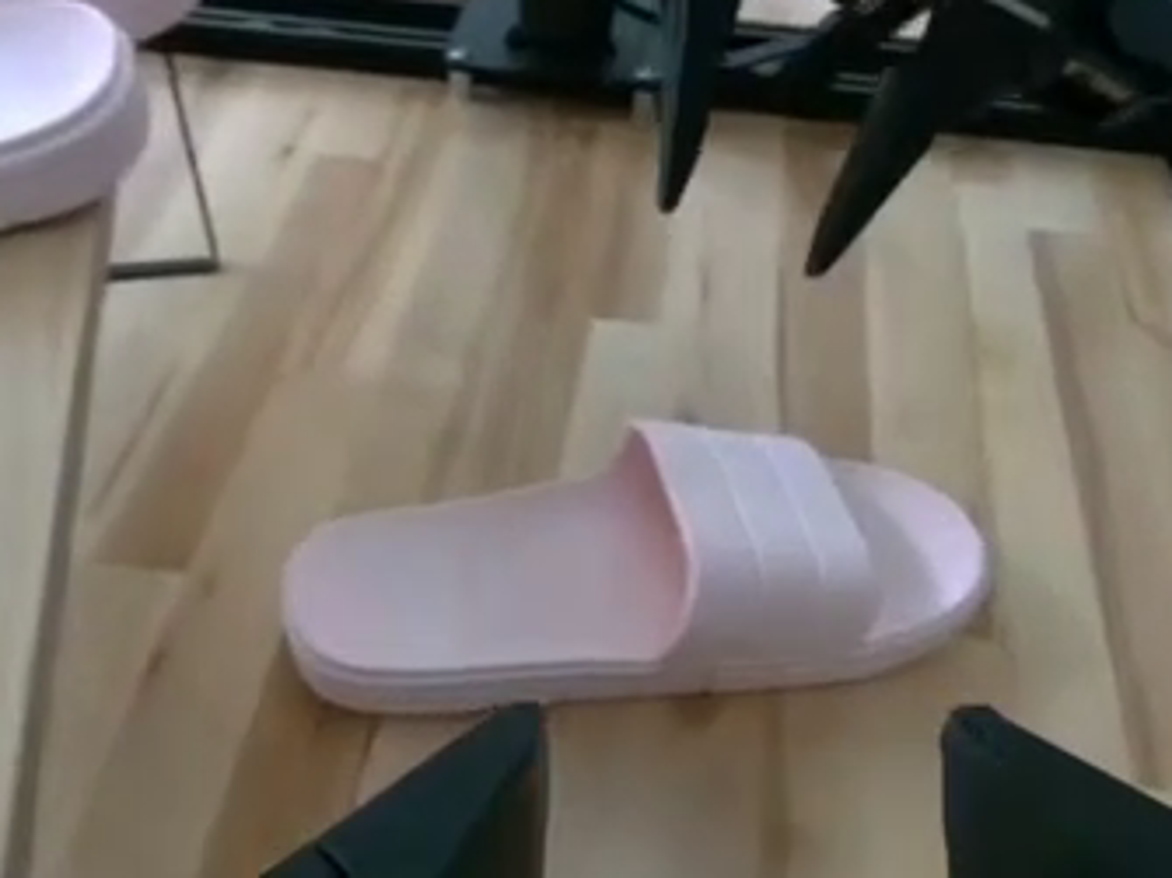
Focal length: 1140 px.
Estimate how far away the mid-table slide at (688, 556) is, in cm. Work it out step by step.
Real span ≈ 25.5 cm
Opposite edges: (284, 587), (978, 534)
Apparent span = √((978 − 284)² + (587 − 534)²) = 696 px
Distance = focal length × real span ÷ apparent span = 1140 × 25.5 ÷ 696 = 41.8 cm
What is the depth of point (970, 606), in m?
0.419
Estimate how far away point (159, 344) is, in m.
0.517
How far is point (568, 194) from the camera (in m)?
0.614
